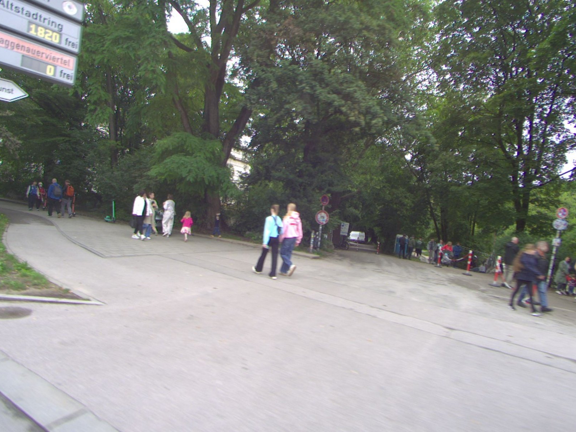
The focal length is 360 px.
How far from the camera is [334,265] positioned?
38.8 feet

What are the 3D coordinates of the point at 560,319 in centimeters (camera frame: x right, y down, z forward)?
(584, 214, 756)

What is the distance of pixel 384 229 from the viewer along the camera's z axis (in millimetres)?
52705

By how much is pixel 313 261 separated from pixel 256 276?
4.13 meters

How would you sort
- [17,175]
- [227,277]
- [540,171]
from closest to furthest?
1. [227,277]
2. [540,171]
3. [17,175]

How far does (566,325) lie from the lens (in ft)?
23.3

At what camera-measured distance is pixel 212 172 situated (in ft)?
46.4

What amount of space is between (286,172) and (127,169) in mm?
10169

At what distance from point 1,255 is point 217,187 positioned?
976 cm

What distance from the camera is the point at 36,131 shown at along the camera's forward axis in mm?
22897

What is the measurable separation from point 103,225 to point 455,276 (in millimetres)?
14767

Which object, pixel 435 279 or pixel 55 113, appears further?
pixel 55 113

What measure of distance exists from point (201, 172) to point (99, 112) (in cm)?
420

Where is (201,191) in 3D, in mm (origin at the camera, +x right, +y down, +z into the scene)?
(-3689, -1004, 15106)

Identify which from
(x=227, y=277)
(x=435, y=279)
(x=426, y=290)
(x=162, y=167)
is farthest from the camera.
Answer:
(x=162, y=167)

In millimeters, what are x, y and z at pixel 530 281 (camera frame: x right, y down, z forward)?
(5394, 1410, 7871)

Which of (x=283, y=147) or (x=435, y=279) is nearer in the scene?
(x=435, y=279)

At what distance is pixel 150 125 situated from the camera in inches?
613

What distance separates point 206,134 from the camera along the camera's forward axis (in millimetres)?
17442

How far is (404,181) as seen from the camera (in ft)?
135

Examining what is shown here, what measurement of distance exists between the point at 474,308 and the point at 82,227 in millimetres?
14135

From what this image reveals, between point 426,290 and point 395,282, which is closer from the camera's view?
point 426,290

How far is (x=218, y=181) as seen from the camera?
15048 mm
